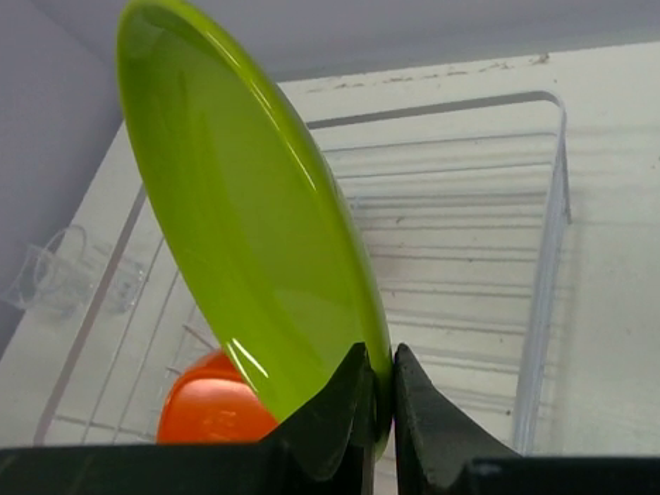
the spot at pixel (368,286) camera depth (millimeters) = 118
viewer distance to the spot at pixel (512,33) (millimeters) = 532
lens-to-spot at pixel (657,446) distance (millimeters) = 319
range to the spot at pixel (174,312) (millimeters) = 630
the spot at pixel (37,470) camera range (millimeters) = 35
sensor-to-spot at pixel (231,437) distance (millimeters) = 354
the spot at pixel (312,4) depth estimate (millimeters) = 607
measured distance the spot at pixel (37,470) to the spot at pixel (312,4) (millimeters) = 633
